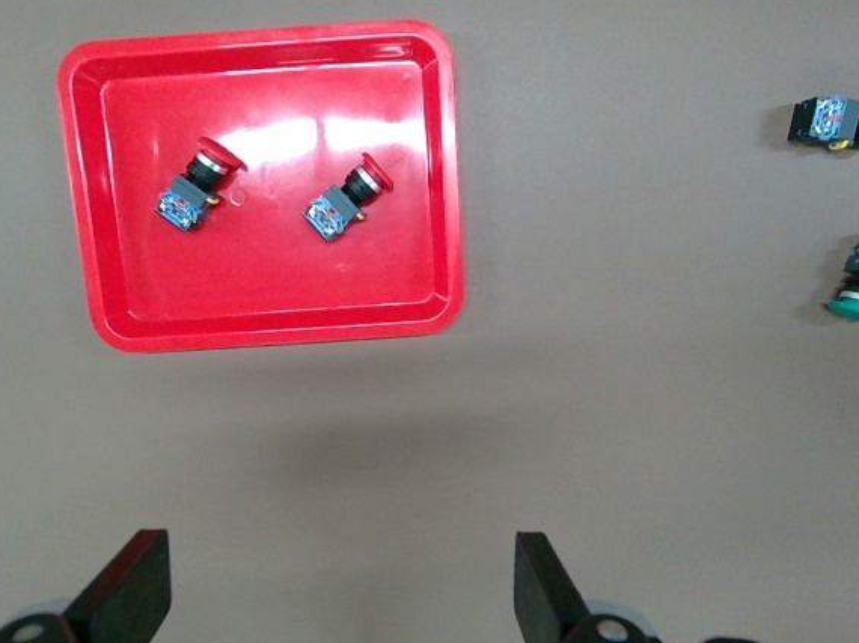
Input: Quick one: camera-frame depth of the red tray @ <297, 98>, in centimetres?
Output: 51 cm
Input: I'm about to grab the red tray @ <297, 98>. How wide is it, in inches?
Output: 13 in
